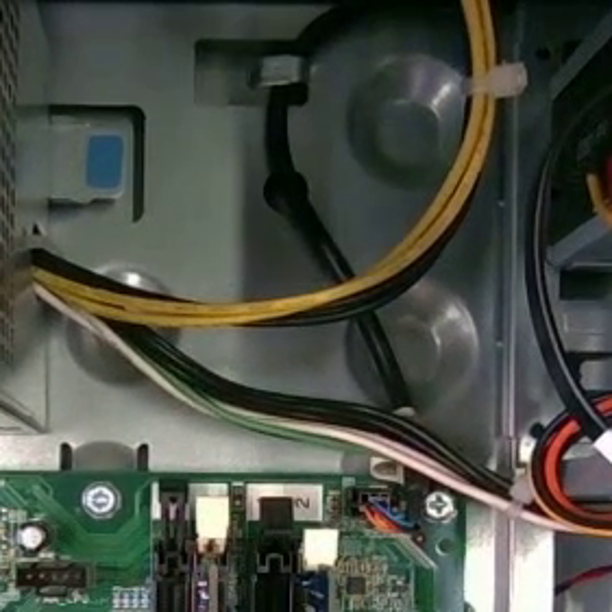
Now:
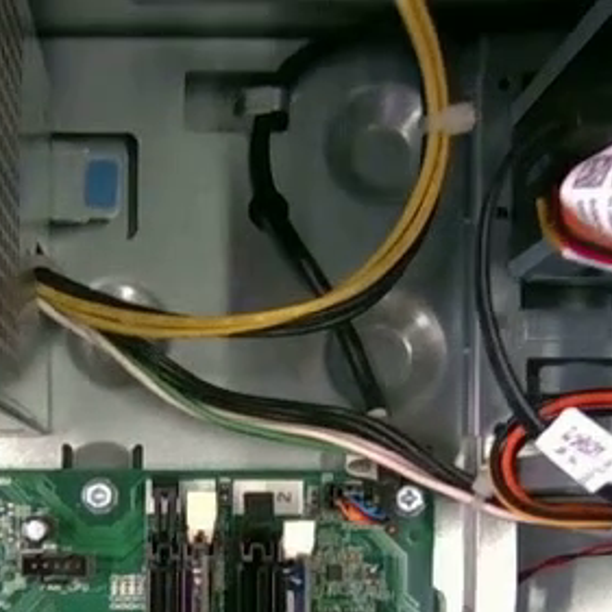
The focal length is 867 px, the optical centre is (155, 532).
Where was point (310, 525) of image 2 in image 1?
[333, 534]
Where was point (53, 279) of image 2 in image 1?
[51, 262]
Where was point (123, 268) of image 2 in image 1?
[128, 254]
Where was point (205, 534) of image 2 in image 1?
[217, 543]
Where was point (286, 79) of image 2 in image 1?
[305, 48]
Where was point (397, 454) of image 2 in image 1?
[427, 456]
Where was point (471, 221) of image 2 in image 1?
[506, 203]
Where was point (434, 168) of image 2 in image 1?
[478, 137]
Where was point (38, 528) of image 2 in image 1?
[34, 535]
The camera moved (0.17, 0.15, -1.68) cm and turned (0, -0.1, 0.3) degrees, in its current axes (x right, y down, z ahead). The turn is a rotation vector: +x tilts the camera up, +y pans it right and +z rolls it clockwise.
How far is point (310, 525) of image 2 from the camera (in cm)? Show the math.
In image 1: (333, 534)
Lens distortion: small
Without the rotation = (333, 534) rotated by (0, 0.1, -0.3) degrees = (335, 533)
Shift in x = 335 - 310 = 25 px
Pixels from centre = 335 - 155 = 180 px
Depth = (focal length · move right - pixels from centre · move ahead) / shift = (867 · 0.17 - 180 · (-1.68)) / 25 = (147.39 - (-302.4)) / 25 = 449.79 / 25 = 18.0 cm
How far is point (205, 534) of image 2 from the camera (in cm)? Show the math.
In image 1: (217, 543)
Lens distortion: small
Without the rotation = (217, 543) rotated by (0, 0.1, -0.3) degrees = (219, 543)
Shift in x = 219 - 205 = 14 px
Pixels from centre = 219 - 155 = 64 px
Depth = (focal length · move right - pixels from centre · move ahead) / shift = (867 · 0.17 - 64 · (-1.68)) / 14 = (147.39 - (-107.52)) / 14 = 254.91 / 14 = 18.2 cm
